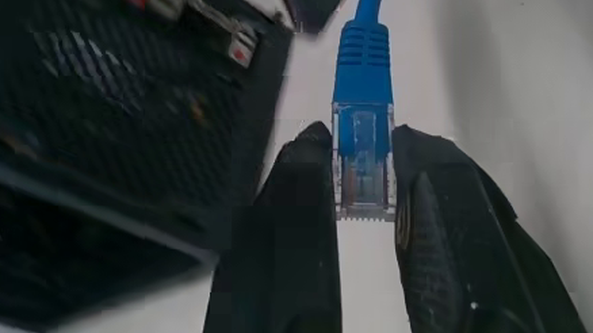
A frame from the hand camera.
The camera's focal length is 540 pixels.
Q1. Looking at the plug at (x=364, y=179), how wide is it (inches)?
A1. About 0.4 in.

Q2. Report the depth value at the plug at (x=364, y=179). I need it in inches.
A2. 3.7 in or so.

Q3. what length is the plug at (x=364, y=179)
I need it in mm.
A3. I make the plug at (x=364, y=179) about 37 mm.

